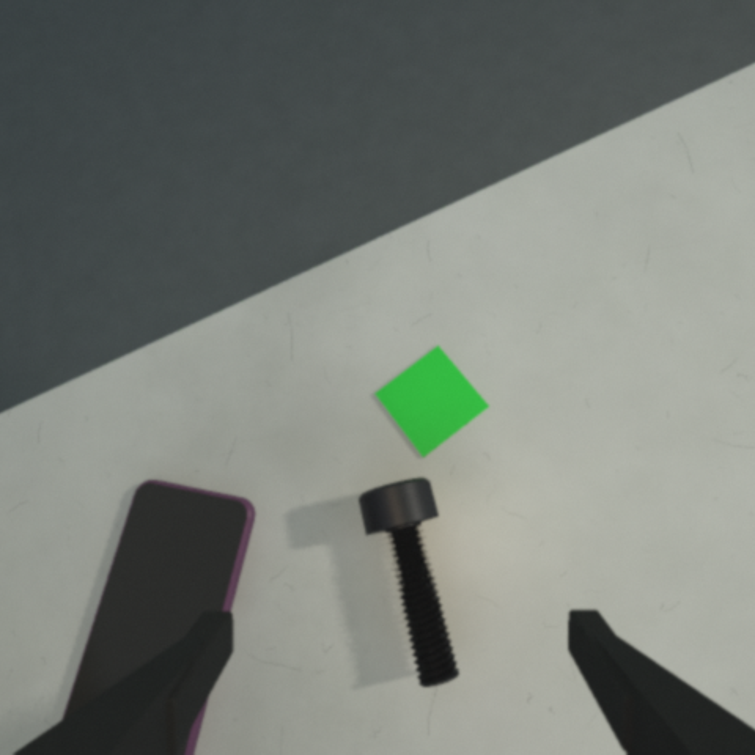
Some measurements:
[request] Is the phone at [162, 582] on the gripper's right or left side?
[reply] Relative to the end effector, the phone at [162, 582] falls on the left.
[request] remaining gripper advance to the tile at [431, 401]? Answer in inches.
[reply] The remaining forward travel before the fingers are even with the tile at [431, 401] is 5.7 inches.
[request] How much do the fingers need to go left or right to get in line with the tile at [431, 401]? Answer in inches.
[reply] The off-center distance of the tile at [431, 401] from the gripper centerline is 0.7 inches right.
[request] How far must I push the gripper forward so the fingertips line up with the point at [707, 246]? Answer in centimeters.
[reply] In the gripper's forward direction, the gap from the tips to the point at [707, 246] measures 15.4 centimeters.
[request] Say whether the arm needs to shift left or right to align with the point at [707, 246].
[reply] In the photo, the point at [707, 246] is found to the right of the gripper.
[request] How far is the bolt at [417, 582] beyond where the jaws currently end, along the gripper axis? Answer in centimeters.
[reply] The bolt at [417, 582] lies ahead of the gripper tips, along the gripper axis, by 9.1 centimeters.
